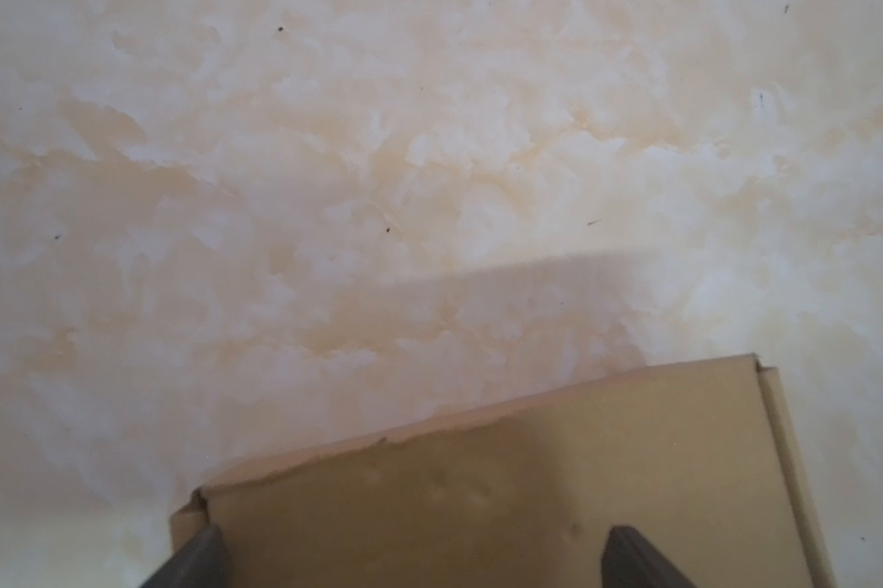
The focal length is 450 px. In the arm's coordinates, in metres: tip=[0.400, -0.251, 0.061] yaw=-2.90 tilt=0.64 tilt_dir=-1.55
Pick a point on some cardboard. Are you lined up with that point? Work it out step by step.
Cardboard: pixel (415, 542)
Where the gripper would land, going straight down: (403, 539)
Offset right in the picture ≈ 0.002 m
Offset up in the picture ≈ 0.000 m
Picture right, in the arm's axes = (cos(yaw), sin(yaw)) = (cos(-2.90), sin(-2.90)) = (-0.971, -0.239)
Picture up, in the arm's axes = (-sin(yaw), cos(yaw)) = (0.239, -0.971)
Move = offset right × picture right + offset up × picture up = 0.002 × (-0.971, -0.239) + 0.000 × (0.239, -0.971) = (-0.002, 0.000) m
Goal = tip + move = (0.400, -0.251) + (-0.002, 0.000) = (0.398, -0.251) m
Distance to move = √((-0.002)² + 0.000²) = 0.002 m
Lined up (within 0.02 m)? 0.002 < 0.02, so yes
